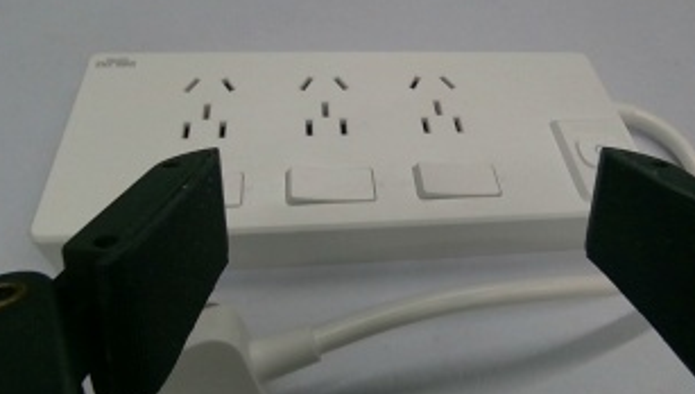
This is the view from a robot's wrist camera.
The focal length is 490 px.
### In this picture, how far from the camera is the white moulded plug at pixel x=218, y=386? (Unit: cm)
12.7 centimeters

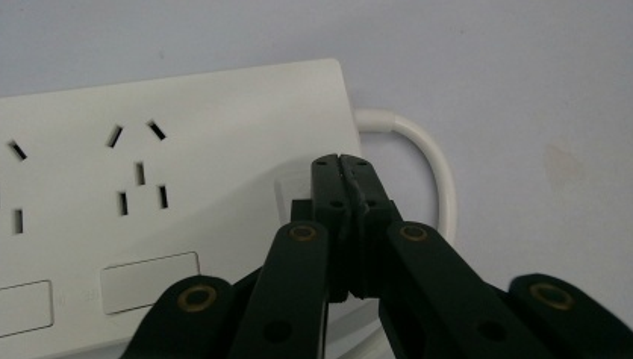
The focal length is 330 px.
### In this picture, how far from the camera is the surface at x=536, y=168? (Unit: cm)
15.4 centimeters

